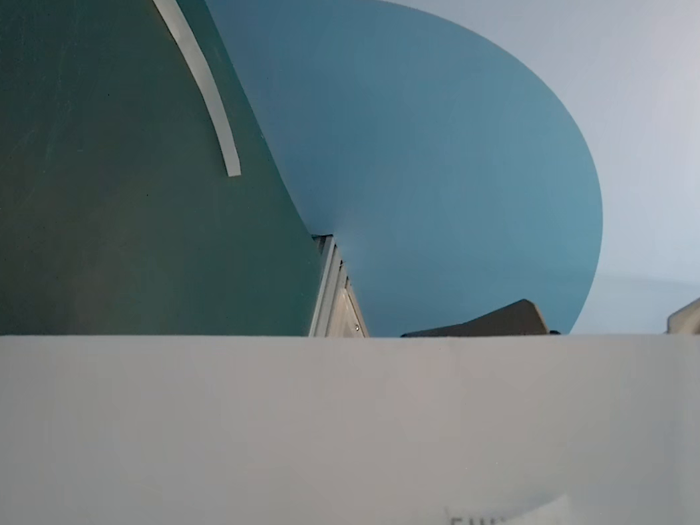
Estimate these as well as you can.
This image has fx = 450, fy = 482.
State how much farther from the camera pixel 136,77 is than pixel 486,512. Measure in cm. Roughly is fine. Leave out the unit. 19
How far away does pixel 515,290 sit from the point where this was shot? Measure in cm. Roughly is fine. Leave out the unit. 63
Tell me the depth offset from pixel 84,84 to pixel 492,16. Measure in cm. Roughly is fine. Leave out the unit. 16
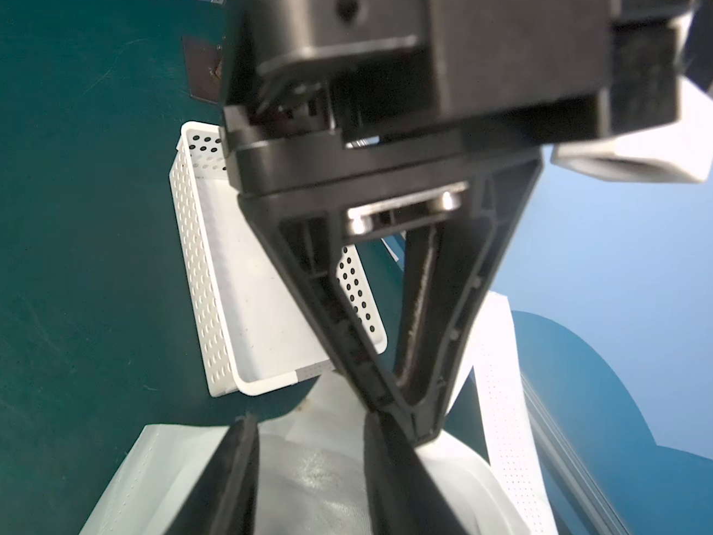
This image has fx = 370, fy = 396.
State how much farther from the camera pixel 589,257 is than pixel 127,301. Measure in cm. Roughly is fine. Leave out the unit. 19
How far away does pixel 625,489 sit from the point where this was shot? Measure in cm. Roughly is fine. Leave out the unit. 61
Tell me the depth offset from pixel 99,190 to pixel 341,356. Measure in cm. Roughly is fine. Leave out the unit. -28
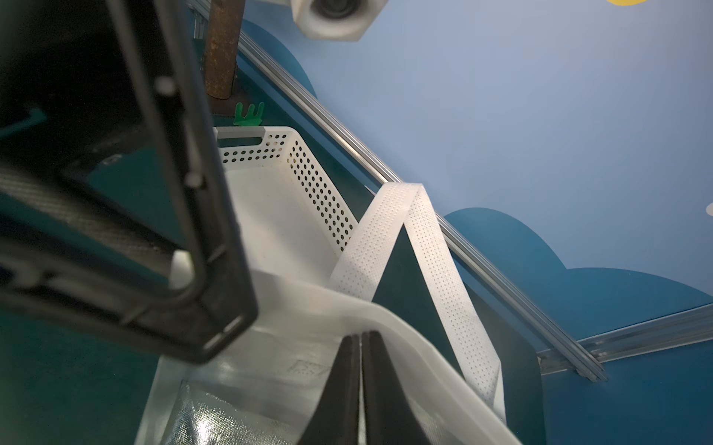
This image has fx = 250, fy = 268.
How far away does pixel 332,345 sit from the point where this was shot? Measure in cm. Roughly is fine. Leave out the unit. 13
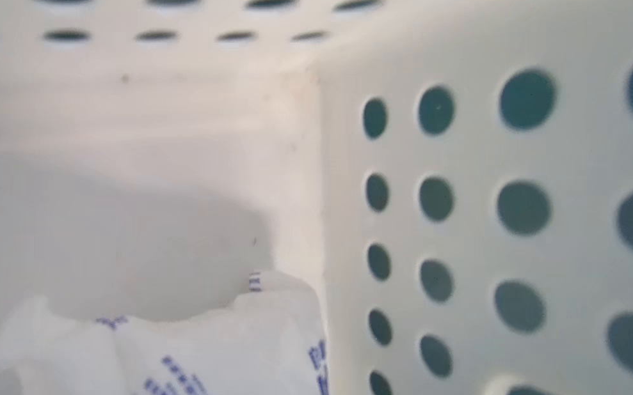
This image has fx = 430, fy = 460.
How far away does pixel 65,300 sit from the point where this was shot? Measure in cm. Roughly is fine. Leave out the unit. 9
